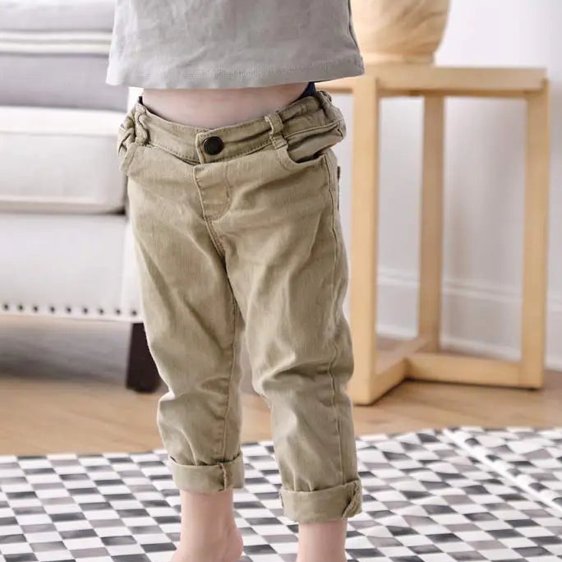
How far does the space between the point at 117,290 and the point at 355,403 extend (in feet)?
1.29

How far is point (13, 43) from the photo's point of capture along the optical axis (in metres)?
2.59

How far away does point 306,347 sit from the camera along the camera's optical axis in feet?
3.91

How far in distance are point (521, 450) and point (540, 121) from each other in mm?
659

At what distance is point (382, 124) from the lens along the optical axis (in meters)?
2.88

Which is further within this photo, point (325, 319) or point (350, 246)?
point (350, 246)

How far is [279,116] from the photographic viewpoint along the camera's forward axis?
118cm

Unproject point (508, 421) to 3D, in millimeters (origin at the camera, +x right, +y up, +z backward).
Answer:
(323, -199, -2148)

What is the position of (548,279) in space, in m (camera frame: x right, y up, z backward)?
(0.46, 0.00, -2.58)

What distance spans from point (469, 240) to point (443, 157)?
0.57 feet

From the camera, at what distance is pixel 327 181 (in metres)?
1.21

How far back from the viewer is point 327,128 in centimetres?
121

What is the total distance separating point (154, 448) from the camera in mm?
1945

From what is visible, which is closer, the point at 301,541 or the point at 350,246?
the point at 301,541

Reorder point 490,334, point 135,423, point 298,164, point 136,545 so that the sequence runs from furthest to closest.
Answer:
point 490,334
point 135,423
point 136,545
point 298,164

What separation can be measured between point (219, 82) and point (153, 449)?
856 mm

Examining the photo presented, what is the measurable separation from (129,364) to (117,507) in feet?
2.05

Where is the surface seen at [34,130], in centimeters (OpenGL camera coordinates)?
(-37, 23, -224)

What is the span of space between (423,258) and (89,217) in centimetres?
64

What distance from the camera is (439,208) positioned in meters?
2.57

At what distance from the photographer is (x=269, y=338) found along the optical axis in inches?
47.3

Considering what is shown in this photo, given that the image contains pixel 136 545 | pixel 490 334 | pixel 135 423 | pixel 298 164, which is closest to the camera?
pixel 298 164

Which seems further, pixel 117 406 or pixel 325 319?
pixel 117 406
